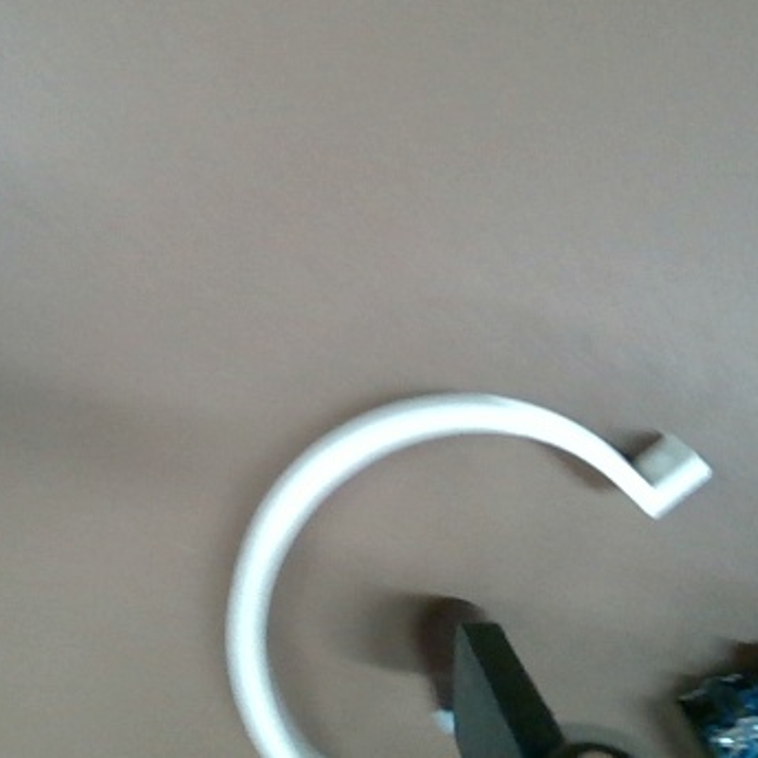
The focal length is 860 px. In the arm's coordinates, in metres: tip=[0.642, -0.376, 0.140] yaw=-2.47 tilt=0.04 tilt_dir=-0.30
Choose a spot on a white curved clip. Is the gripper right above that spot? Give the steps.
White curved clip: pixel (274, 556)
Where the gripper would land: (239, 498)
Error right in the picture ≈ 0.012 m
Error up in the picture ≈ -0.015 m
Picture right, in the arm's axes = (cos(yaw), sin(yaw)) = (cos(-2.47), sin(-2.47)) = (-0.783, -0.622)
Picture up, in the arm's axes = (-sin(yaw), cos(yaw)) = (0.622, -0.783)
Move = error right · picture right + error up · picture up = 0.012 · (-0.783, -0.622) + (-0.015) · (0.622, -0.783) = (-0.019, 0.004) m
Goal = tip + move = (0.642, -0.376) + (-0.019, 0.004) = (0.623, -0.372) m
Length of the move = √((-0.019)² + 0.004²) = 0.019 m
Lined up (within 0.02 m)? 0.019 < 0.02, so yes
